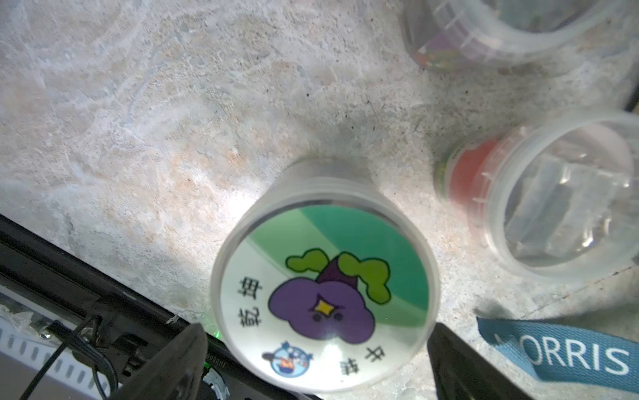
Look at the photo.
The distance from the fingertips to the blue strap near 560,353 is 213 mm.
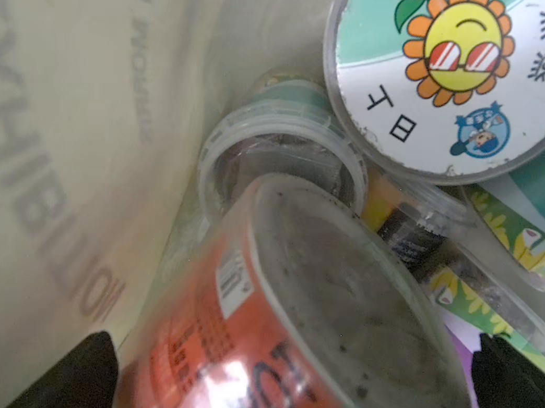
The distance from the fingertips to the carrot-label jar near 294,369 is 29 mm.
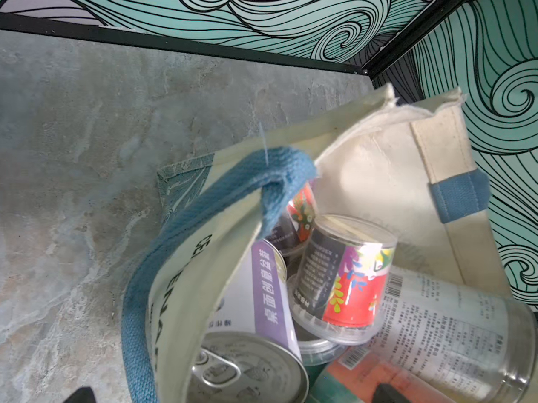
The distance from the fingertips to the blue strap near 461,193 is 266 mm.
